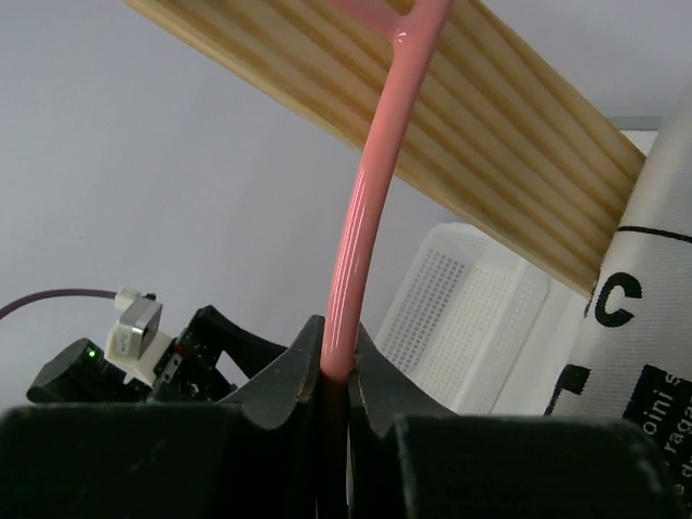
**Point (303, 341) closer than point (30, 193)?**
yep

**Would point (231, 51) be more than 2 inches from the camera in this shot?**
yep

**Point (476, 223) is how far from the camera? In inches, please. Roughly is fine. Leave out the unit.**
5

